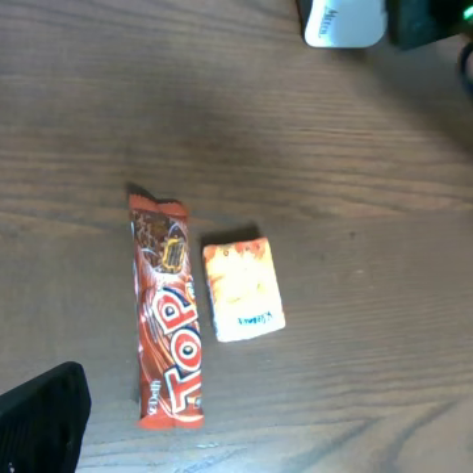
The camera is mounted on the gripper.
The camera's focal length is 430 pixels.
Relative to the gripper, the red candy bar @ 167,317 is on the left.
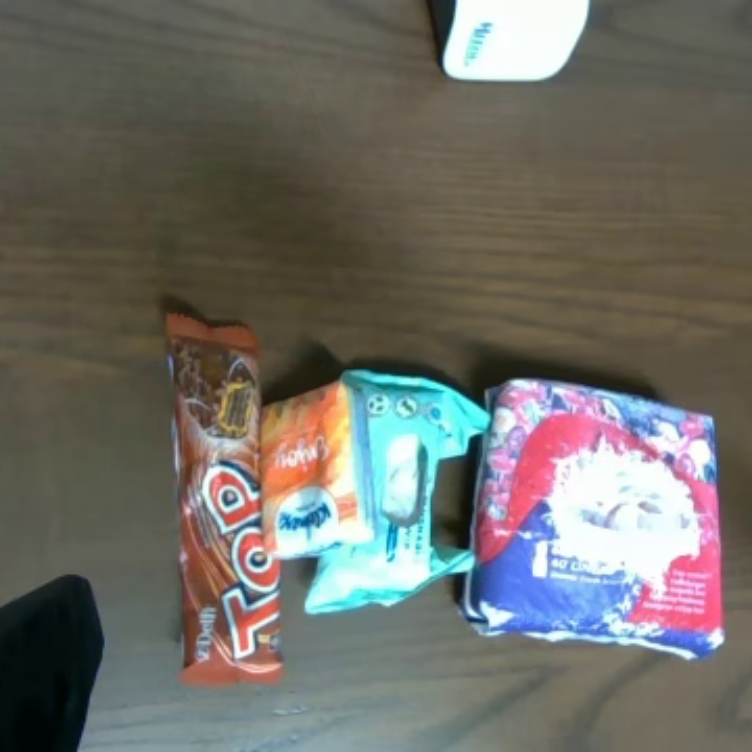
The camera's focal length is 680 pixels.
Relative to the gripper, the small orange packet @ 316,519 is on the left.
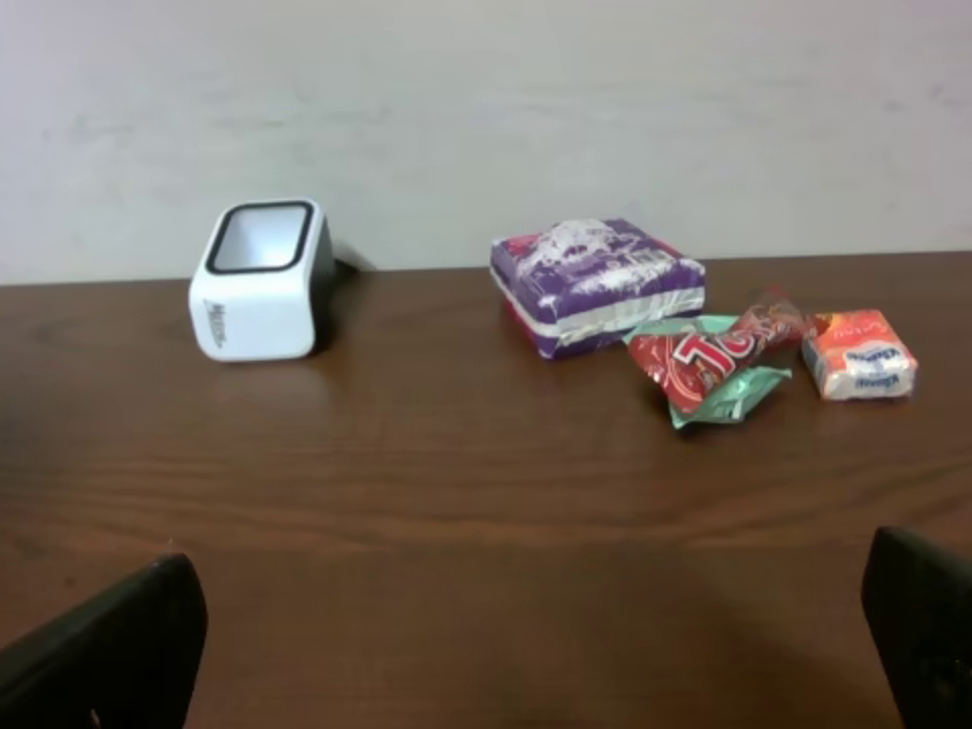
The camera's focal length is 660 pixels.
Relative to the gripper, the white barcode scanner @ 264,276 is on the left.
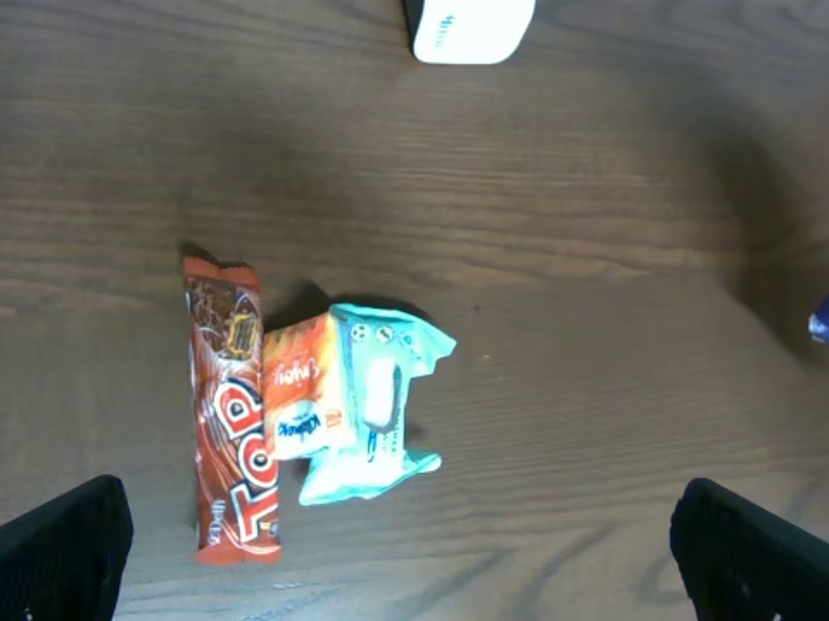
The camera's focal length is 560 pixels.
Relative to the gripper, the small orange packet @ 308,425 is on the left.
